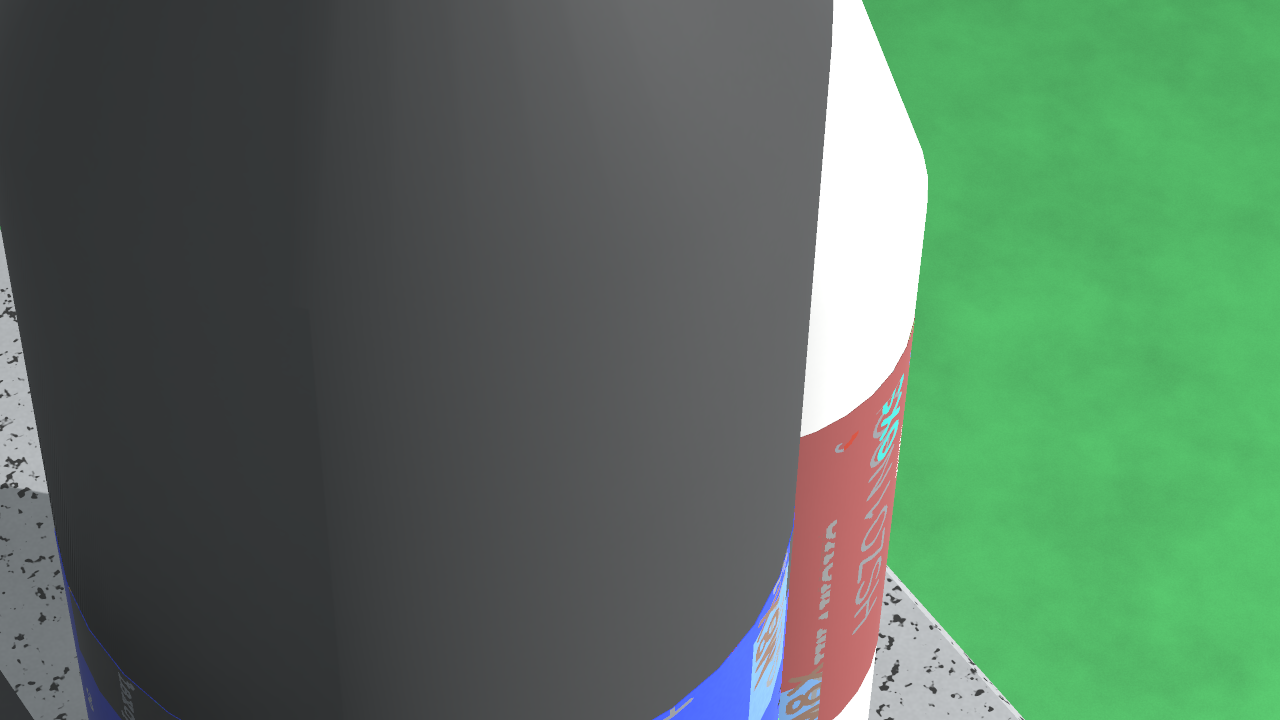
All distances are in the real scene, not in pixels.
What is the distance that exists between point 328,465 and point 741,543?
0.192ft

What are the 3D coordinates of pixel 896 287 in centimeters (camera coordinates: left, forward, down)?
(-3.4, 45.4, -1.0)

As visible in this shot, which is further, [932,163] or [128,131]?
[932,163]

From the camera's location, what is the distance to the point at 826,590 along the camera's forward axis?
49.2cm

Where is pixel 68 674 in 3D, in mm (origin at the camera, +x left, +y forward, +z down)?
(97, 573, 53)

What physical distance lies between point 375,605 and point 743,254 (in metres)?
0.054

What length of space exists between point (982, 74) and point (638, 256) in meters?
1.524

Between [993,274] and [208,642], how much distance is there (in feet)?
4.547

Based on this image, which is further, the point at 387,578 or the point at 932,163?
the point at 932,163

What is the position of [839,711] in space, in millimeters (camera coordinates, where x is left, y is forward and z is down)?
(-31, 521, 54)

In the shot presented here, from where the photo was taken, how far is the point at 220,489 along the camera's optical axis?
341 mm

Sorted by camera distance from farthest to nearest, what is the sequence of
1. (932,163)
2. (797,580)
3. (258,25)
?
(932,163), (797,580), (258,25)

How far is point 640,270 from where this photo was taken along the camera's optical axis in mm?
322

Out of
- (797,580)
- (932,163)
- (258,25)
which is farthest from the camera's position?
(932,163)

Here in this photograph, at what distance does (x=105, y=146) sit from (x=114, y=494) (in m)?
0.050

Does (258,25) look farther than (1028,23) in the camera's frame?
No

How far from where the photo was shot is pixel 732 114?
32.5 centimetres

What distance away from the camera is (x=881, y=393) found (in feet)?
1.537

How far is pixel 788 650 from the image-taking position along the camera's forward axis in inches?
19.57

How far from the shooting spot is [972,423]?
1.661 meters

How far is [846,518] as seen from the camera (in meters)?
0.482

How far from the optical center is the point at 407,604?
1.144 ft
